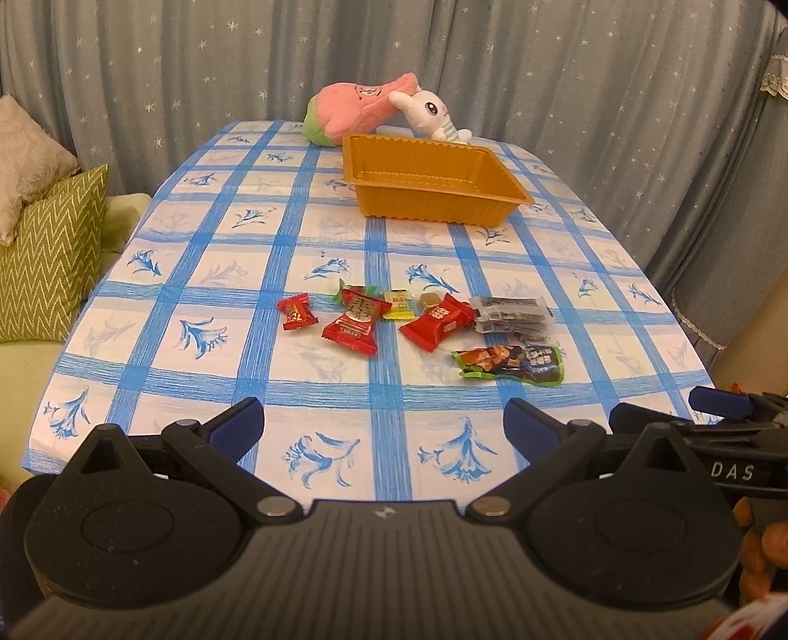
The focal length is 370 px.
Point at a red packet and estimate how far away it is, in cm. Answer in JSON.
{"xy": [354, 320], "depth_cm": 32.5}
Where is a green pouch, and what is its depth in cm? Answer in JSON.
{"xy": [510, 361], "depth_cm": 32.0}
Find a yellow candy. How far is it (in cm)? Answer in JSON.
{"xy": [397, 304], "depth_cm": 37.0}
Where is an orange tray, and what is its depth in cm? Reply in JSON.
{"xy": [433, 200], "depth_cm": 47.0}
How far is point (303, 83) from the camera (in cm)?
78.8
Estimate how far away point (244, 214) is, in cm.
47.6
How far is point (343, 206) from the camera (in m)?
0.519
